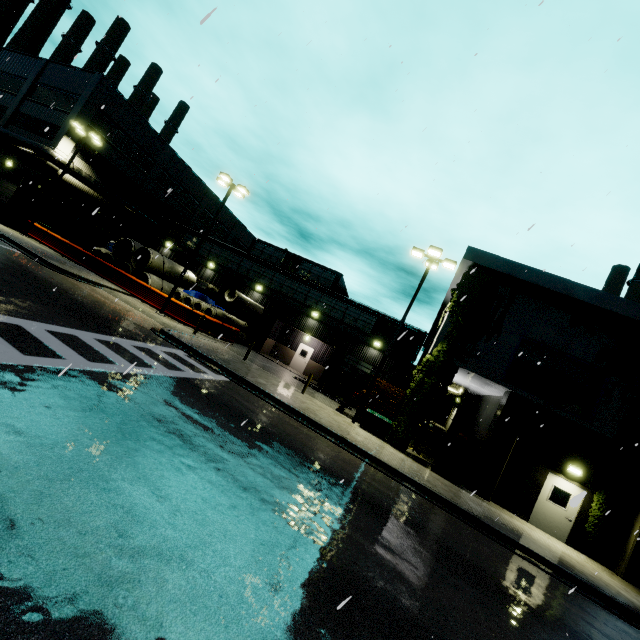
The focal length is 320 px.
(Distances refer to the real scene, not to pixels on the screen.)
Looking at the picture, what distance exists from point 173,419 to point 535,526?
16002mm

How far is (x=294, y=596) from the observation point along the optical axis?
3855 mm

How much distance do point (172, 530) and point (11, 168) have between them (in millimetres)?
39018

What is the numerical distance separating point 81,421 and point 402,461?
1176 cm

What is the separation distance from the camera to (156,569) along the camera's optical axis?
3.29 metres

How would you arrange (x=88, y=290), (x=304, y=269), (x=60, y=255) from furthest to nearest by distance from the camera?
(x=304, y=269) → (x=60, y=255) → (x=88, y=290)

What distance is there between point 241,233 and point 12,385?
5019 cm

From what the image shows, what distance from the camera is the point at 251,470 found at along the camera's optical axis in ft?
21.2

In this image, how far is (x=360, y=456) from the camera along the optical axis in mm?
11539

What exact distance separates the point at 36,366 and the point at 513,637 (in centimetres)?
979

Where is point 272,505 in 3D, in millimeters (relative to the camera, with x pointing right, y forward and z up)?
(-827, 5574, -3231)

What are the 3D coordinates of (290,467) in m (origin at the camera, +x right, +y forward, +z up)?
(-0.70, 7.59, -3.50)

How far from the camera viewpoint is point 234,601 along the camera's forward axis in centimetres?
338

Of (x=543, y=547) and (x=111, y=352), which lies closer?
(x=111, y=352)

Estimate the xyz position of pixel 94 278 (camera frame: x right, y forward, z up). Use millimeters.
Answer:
(-14677, 20828, 2701)

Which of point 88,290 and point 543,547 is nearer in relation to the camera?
point 543,547

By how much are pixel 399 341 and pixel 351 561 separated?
2174cm

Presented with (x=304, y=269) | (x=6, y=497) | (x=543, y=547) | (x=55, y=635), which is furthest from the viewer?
(x=304, y=269)

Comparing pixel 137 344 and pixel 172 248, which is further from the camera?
pixel 172 248

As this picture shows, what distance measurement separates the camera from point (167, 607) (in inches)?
117

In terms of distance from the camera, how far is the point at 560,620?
22.5ft

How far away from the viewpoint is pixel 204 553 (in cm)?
380

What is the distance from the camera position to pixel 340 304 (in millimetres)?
27984
